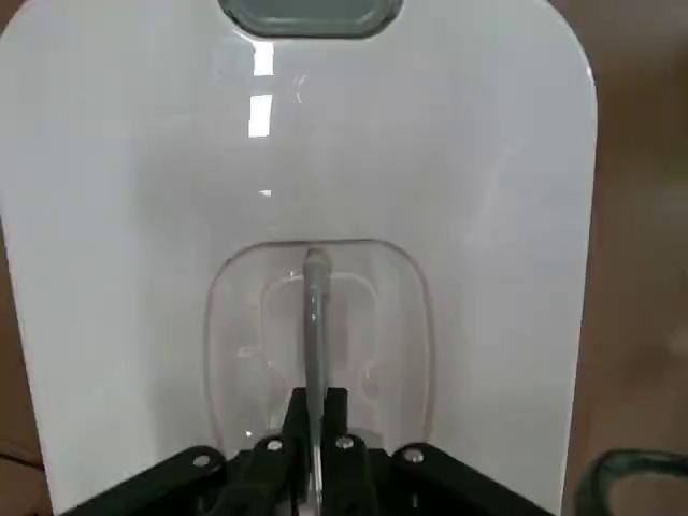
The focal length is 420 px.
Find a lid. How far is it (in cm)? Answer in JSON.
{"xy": [452, 214], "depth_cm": 16.2}
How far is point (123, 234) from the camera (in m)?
0.149
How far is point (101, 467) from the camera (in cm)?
16.6
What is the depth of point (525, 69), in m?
0.152
